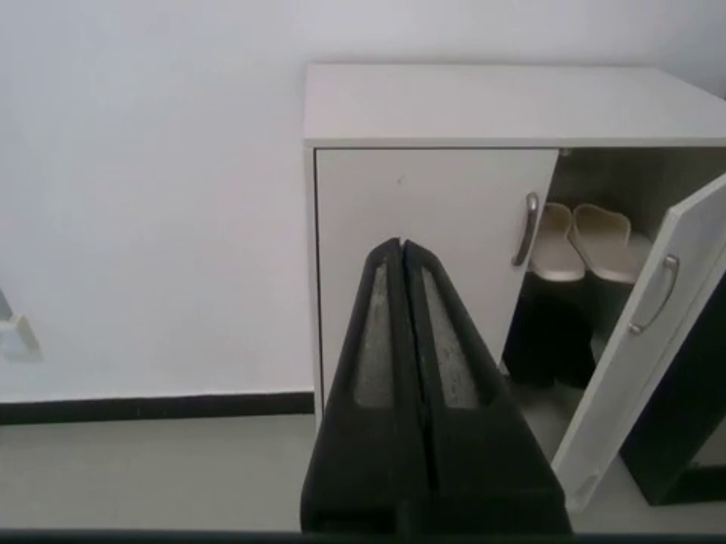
> Depth comparison between the cabinet at (515,103) and point (673,189): which is farther? Return JSON.
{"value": "point (673,189)"}
> From the slippers at (586,241), how far is the cabinet at (515,103)? Answer in centimetres. Return JSON.
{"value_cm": 25.3}
> Report the depth value at the slippers at (586,241). Answer in centimetres. Return JSON.
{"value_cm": 72.2}
> From the camera, how far is point (351,88)? Answer in centimetres. Return JSON.
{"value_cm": 60.9}
> Next: point (277,386) or point (598,136), which is closer to the camera? Return JSON.
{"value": "point (598,136)"}
